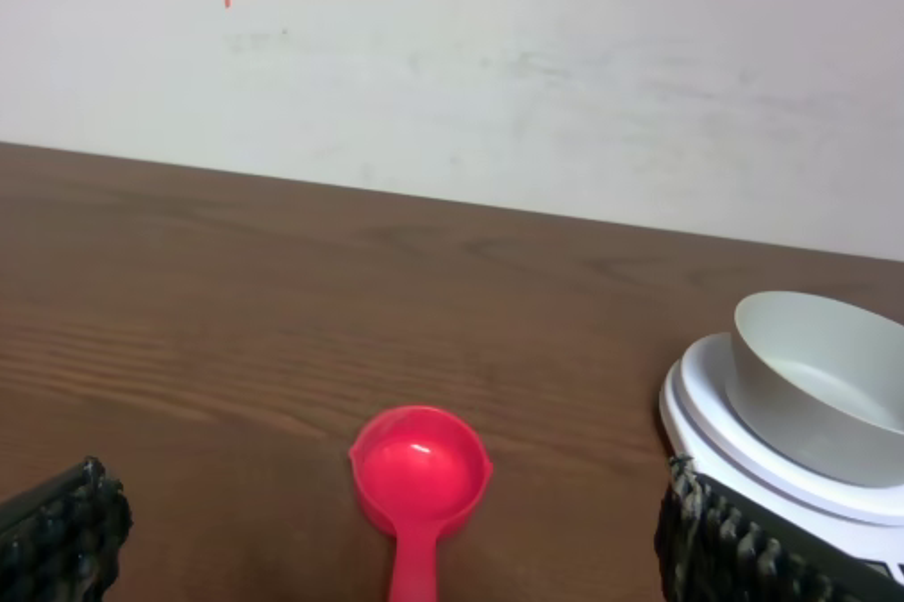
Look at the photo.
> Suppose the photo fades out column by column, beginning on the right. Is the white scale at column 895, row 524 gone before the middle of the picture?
yes
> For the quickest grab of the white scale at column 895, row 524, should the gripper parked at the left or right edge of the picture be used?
right
